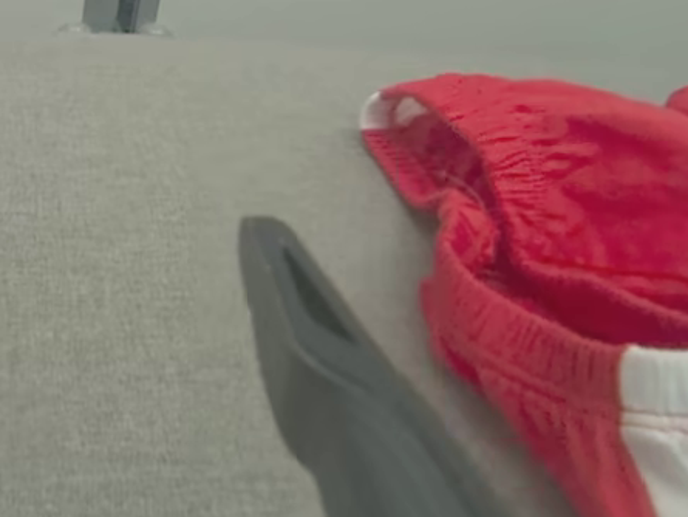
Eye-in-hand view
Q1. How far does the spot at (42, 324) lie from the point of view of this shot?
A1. 20.3 centimetres, roughly.

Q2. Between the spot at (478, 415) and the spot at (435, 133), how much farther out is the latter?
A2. The spot at (435, 133) is 8.0 centimetres farther back.

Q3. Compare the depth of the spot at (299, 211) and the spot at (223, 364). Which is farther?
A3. Farther: the spot at (299, 211)

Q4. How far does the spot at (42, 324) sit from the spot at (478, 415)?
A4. Around 12.3 centimetres.

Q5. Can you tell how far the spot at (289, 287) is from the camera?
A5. Close to 9.3 centimetres.

